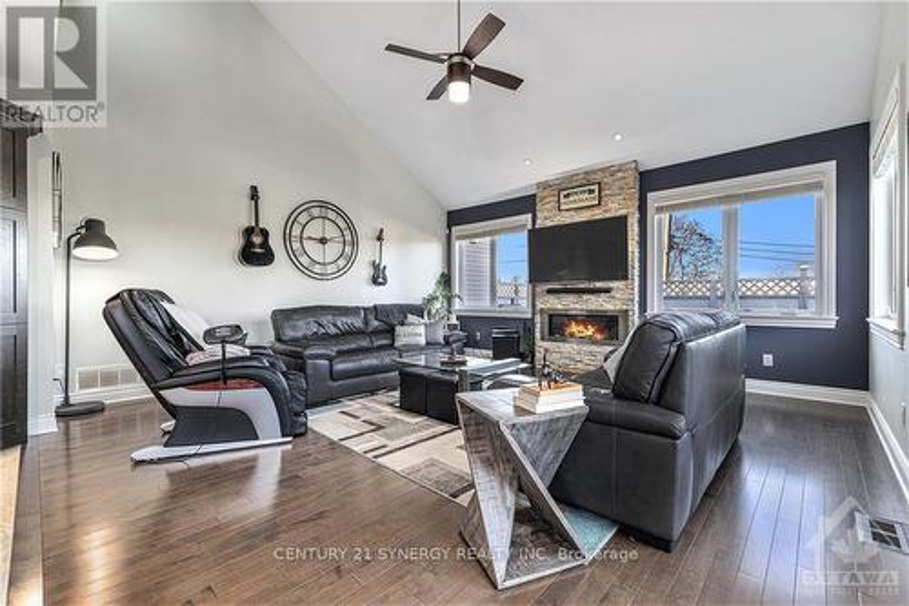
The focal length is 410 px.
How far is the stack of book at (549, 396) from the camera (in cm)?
165.5
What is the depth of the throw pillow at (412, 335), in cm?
521.1
